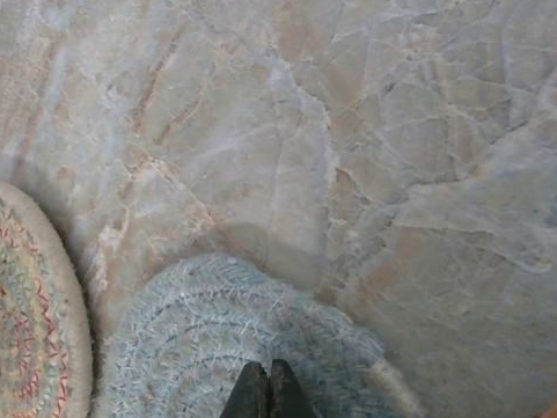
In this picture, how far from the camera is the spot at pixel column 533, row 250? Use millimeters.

76

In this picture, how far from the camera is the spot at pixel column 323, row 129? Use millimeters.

95

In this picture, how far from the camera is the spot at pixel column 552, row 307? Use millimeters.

75

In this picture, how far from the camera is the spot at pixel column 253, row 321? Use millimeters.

101

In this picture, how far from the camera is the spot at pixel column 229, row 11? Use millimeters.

106

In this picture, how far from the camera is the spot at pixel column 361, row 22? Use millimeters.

89

